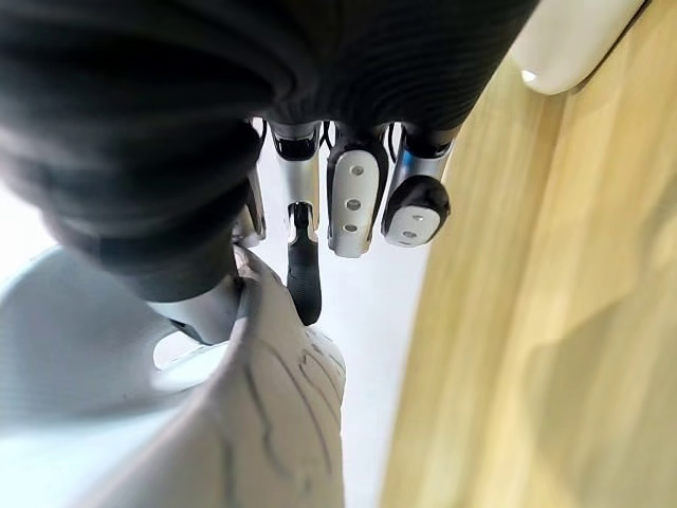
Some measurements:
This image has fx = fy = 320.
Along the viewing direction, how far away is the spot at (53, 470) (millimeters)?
~89 mm
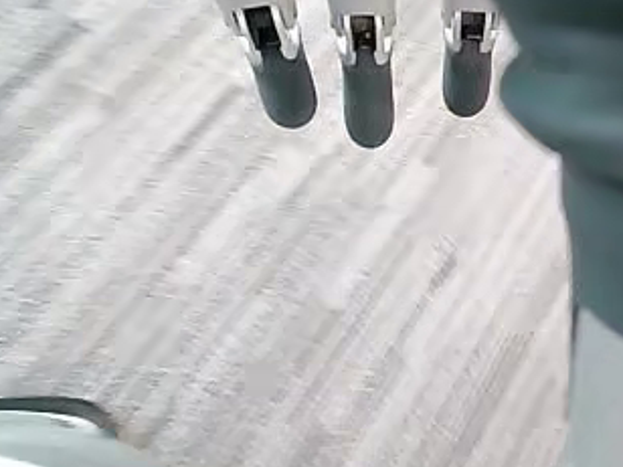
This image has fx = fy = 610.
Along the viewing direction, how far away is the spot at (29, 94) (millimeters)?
~517 mm
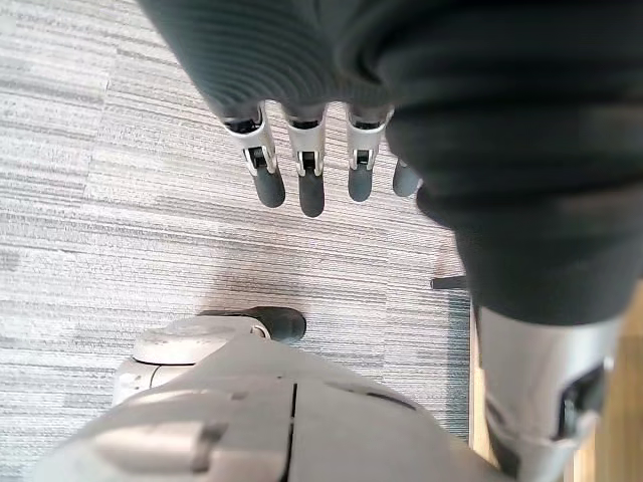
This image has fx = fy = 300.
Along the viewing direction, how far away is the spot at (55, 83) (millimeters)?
~476 mm
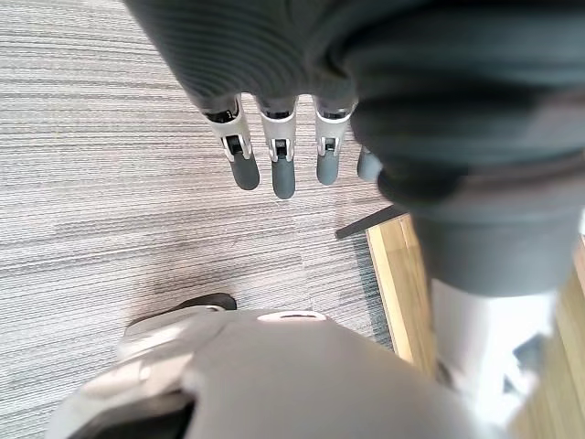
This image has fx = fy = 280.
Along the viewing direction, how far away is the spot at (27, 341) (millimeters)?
~416 mm
